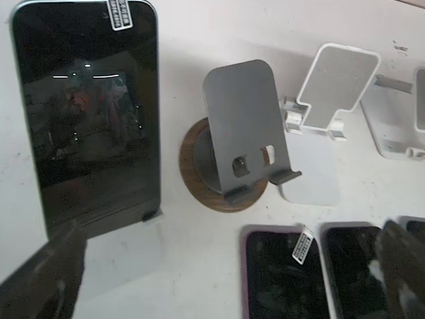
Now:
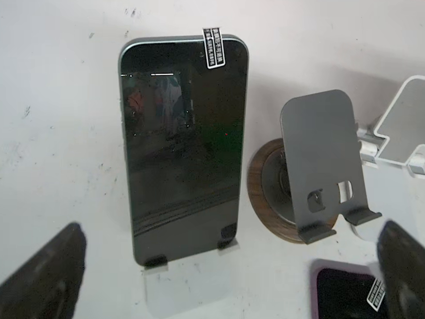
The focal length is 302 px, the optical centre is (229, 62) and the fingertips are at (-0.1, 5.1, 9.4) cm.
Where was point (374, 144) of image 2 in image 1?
[298, 113]
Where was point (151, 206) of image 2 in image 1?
[64, 187]
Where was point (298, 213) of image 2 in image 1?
[223, 179]
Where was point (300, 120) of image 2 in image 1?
[223, 90]
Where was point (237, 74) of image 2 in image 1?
[146, 35]
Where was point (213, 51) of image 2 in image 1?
[117, 12]
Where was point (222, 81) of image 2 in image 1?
[132, 44]
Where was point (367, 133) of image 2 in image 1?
[294, 105]
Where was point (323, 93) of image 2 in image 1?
[244, 63]
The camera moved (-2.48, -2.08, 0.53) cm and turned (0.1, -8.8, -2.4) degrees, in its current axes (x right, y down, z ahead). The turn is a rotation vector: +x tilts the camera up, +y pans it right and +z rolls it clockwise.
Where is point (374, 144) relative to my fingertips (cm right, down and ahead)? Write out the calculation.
Match in image 1: (298, 113)
Lens distortion: small
With the camera's turn undone = (298, 113) rotated by (-0.1, 8.8, 2.4) degrees = (347, 120)
Shift in x = 347 - 374 = -27 px
Pixels from centre = 347 - 229 = 118 px
Depth = (focal length × move right - pixels from centre × move ahead) / shift = (302 × (-2.48) - 118 × 0.53) / (-27) = (-748.96 - 62.54) / (-27) = -811.5 / (-27) = 30.1 cm
Right of the camera ≈ 14.5 cm
Down from the camera ≈ 7.6 cm
From the fingertips = (right, down, depth) - fingertips = (14.5, 7.6, 30.1) - (-0.1, 5.1, 9.4) = (14.6, 2.5, 20.7) cm
Would closing now pinch that exact spot? no
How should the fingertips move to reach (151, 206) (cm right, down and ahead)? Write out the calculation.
Match in image 1: (64, 187)
Lens distortion: small
With the camera's turn undone = (64, 187) rotated by (-0.1, 8.8, 2.4) degrees = (115, 173)
Shift in x = 115 - 151 = -36 px
Pixels from centre = 115 - 229 = -114 px
Depth = (focal length × move right - pixels from centre × move ahead) / shift = (302 × (-2.48) - (-114) × 0.53) / (-36) = (-748.96 - (-60.42)) / (-36) = -688.54 / (-36) = 19.1 cm
Right of the camera ≈ -4.9 cm
Down from the camera ≈ 8.5 cm
From the fingertips = (right, down, depth) - fingertips = (-4.9, 8.5, 19.1) - (-0.1, 5.1, 9.4) = (-4.8, 3.4, 9.7) cm
Would closing now pinch that exact spot? no
